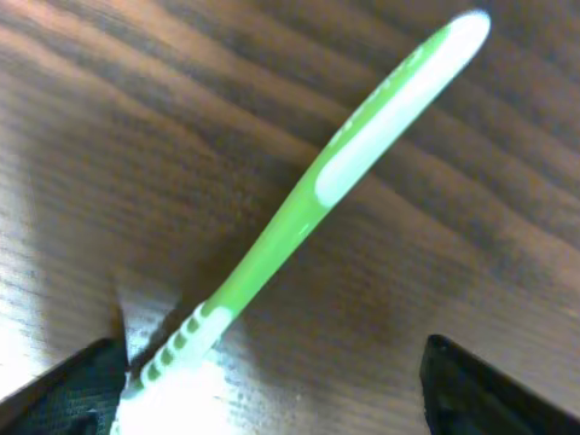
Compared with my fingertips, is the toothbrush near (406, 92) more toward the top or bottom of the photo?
top

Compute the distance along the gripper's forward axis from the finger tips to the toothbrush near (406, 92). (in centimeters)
1.1 centimeters

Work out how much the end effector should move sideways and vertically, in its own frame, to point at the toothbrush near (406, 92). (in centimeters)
right 3.0 centimeters, then up 6.0 centimeters

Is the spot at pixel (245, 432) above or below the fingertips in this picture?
below

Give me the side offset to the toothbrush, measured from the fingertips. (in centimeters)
right 3.0 centimeters

